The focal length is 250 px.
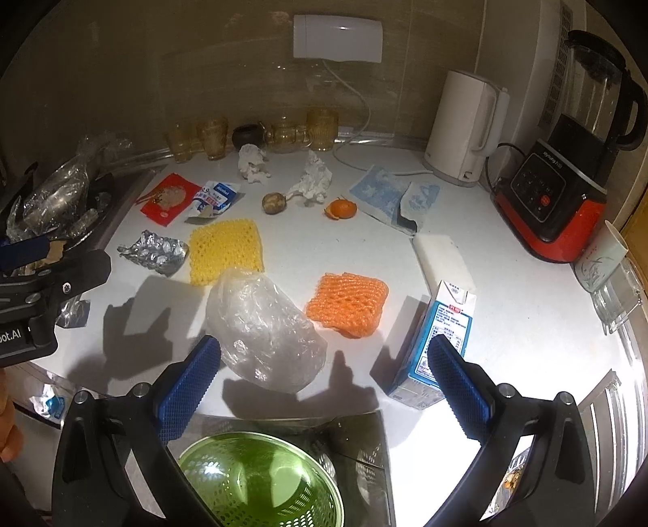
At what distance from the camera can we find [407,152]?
22.26 inches

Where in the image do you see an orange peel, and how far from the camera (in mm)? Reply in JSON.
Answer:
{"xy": [340, 208], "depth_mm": 355}

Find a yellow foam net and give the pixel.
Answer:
[225,251]

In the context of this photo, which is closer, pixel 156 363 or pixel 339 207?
pixel 156 363

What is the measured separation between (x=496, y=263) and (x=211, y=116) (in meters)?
0.665

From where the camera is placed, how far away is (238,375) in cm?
20.9

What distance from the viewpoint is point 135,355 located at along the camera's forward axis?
8.11 inches

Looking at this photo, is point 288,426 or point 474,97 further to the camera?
point 474,97

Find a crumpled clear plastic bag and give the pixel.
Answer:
(263, 328)

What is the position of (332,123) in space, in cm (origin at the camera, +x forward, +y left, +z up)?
(48.0, -2.0, 31.3)

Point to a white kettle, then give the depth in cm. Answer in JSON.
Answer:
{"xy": [466, 129], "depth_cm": 38.3}

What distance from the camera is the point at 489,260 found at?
327 millimetres

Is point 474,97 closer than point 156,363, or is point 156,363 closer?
point 156,363

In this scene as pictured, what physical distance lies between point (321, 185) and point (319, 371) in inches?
11.43

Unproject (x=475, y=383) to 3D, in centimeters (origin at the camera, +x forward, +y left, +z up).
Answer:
(6.9, -5.4, -4.1)

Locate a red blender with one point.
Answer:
[567,178]

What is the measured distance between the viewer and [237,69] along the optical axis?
0.400m

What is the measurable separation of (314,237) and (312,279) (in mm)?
71

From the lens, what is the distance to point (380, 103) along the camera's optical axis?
1.635 ft

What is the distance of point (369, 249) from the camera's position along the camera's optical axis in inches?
12.84

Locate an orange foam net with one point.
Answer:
[348, 304]

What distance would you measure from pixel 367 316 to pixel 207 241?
0.217 m

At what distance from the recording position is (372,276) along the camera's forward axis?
297mm
